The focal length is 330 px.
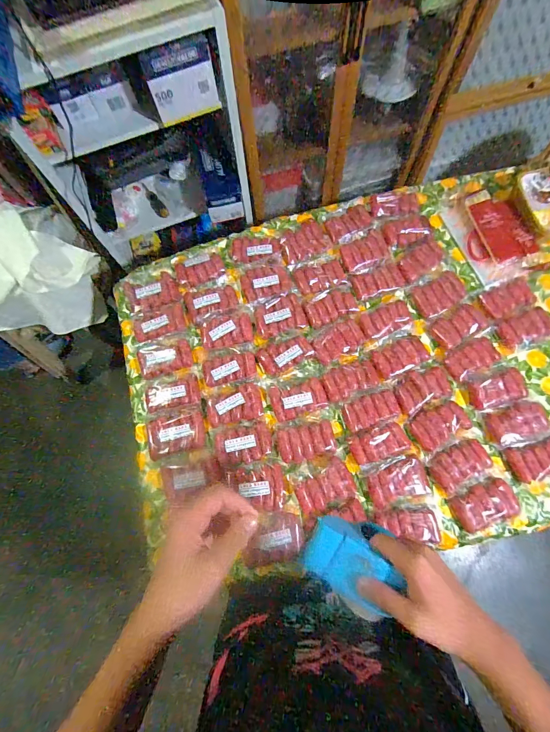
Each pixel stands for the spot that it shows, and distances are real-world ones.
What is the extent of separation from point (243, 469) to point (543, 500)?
2.163ft

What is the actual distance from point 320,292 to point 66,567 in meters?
1.64

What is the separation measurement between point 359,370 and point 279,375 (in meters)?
0.20

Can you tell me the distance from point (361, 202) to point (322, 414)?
612 mm

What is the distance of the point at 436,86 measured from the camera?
92.0 centimetres

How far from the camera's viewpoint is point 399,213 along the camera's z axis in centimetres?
91.3

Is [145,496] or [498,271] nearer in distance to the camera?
[145,496]

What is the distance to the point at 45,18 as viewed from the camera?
59.6cm

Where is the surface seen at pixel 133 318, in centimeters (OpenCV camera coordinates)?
(-37.2, -12.4, 86.4)

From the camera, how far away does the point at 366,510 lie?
72.8 cm

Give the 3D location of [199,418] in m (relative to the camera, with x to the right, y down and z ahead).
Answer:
(-0.178, 0.124, 0.782)

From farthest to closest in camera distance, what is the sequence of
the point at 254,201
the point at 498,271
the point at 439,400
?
1. the point at 254,201
2. the point at 498,271
3. the point at 439,400

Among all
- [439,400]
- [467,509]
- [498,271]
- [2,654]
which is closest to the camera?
[467,509]

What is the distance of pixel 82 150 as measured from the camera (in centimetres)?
82.9

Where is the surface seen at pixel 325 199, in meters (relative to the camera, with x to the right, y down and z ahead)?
(0.187, -0.612, 1.211)

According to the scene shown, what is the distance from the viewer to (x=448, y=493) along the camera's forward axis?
2.358 ft

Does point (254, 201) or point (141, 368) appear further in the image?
point (254, 201)

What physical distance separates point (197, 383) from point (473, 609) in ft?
2.12

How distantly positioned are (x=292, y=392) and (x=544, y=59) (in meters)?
1.16

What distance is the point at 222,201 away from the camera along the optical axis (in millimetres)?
1028

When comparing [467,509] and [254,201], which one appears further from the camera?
[254,201]

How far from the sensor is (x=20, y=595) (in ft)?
4.55

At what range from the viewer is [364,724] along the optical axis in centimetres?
38.3
